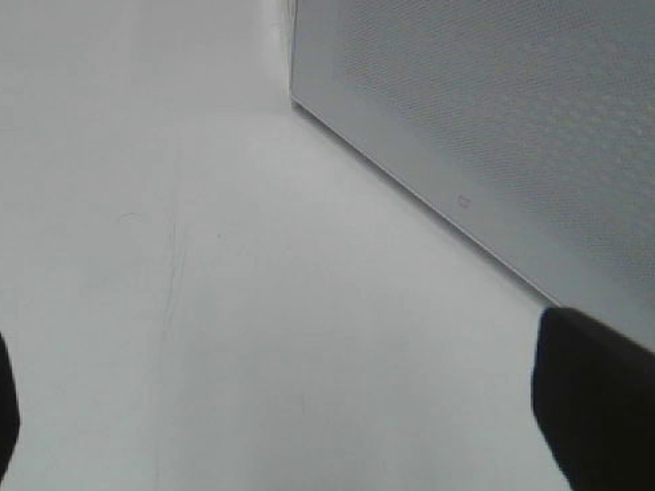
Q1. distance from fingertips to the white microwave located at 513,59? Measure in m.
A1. 0.293

